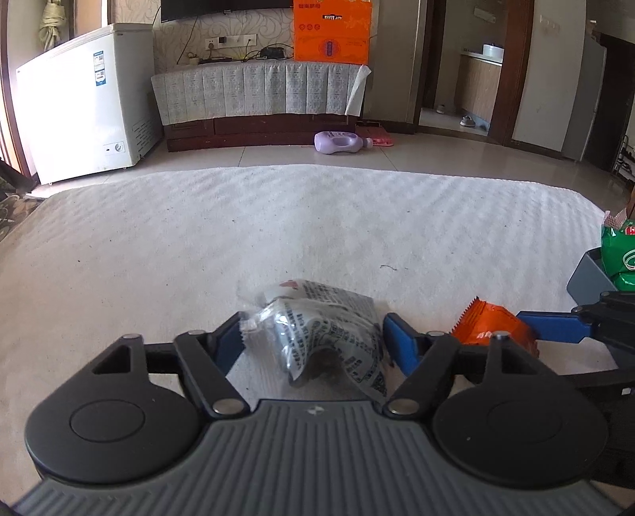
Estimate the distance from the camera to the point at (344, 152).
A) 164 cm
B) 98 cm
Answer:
A
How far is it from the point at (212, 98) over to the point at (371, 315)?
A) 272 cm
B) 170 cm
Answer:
B
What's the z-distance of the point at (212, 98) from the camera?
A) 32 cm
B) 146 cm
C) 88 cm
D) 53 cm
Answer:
B
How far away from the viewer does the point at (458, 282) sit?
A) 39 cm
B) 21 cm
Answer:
B
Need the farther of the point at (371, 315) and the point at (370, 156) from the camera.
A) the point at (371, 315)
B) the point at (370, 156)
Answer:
B
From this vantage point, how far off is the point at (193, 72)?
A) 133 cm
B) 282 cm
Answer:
A
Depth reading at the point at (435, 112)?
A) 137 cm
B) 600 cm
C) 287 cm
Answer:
C
